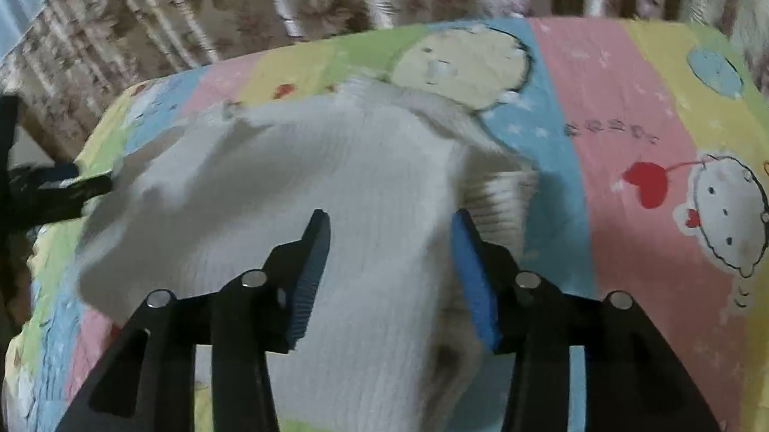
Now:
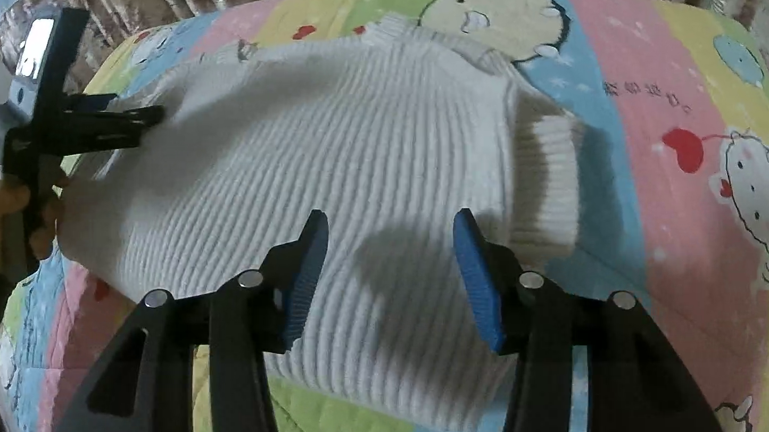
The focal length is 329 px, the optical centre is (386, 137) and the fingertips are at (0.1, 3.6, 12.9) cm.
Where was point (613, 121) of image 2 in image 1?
[570, 163]
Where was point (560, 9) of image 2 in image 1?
[524, 49]
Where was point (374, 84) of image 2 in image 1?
[343, 149]
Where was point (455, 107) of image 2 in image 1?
[410, 169]
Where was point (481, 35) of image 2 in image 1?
[445, 86]
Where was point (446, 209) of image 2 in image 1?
[407, 266]
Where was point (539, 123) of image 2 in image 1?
[490, 182]
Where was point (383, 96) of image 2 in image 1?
[351, 160]
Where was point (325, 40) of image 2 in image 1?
[302, 99]
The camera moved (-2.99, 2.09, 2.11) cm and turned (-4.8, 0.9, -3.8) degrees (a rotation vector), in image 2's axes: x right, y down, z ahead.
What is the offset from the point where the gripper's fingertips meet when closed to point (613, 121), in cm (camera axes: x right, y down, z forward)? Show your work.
In image 1: (570, 163)
Lens distortion: too large to triangulate
Estimated depth ≈ 18.4 cm
Right of the camera ≈ 15.3 cm
Down from the camera ≈ -1.1 cm
From the fingertips = (right, down, depth) − fingertips = (15.3, -1.1, 18.4) − (0.1, 3.6, 12.9) = (15.2, -4.7, 5.5) cm
Would the fingertips close on that exact spot? no
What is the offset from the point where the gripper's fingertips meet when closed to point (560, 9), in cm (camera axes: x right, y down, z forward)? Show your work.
In image 1: (524, 49)
Lens distortion: too large to triangulate
Estimated depth ≈ 26.7 cm
Right of the camera ≈ 16.6 cm
Down from the camera ≈ -12.3 cm
From the fingertips = (right, down, depth) − fingertips = (16.6, -12.3, 26.7) − (0.1, 3.6, 12.9) = (16.5, -15.9, 13.8) cm
Would the fingertips close on that exact spot? no
